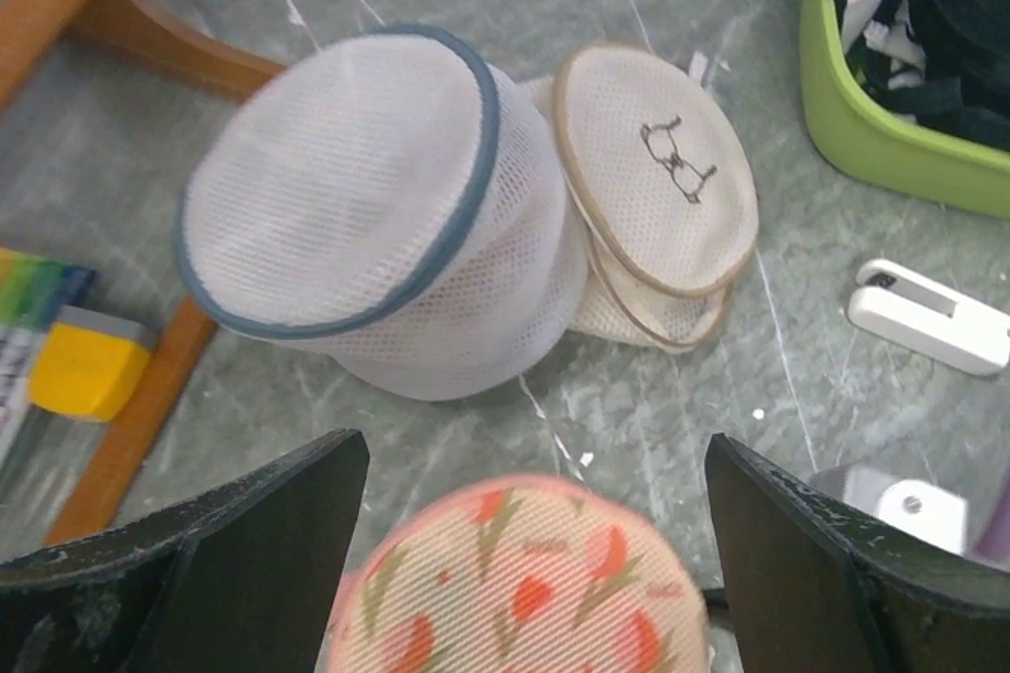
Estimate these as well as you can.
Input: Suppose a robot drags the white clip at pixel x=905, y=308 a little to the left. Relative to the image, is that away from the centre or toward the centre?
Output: toward the centre
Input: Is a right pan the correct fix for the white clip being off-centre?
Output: yes
